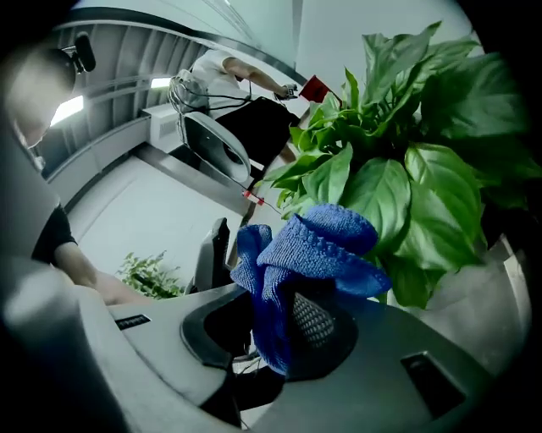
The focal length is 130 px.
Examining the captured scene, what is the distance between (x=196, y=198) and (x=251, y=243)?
9.907 ft

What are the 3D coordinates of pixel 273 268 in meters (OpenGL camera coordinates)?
(0.002, -0.034, -0.084)

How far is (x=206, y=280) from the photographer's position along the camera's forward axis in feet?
0.350

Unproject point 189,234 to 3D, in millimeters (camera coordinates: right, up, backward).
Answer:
(-1572, -328, -2212)

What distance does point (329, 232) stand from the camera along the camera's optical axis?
3.27 inches

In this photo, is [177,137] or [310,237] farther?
[177,137]

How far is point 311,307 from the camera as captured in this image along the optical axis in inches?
2.44

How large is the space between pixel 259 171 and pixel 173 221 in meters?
3.273

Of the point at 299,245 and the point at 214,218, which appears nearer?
the point at 299,245

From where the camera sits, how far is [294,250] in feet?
0.256

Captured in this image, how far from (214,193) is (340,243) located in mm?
3188

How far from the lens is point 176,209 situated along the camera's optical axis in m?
2.262

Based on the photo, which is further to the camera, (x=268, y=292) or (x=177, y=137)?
(x=177, y=137)

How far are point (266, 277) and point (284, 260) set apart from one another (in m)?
0.020

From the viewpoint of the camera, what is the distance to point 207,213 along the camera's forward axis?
2.588m

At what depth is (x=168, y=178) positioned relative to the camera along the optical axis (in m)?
2.386

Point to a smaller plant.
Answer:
(152,271)

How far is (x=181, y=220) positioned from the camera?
2240mm
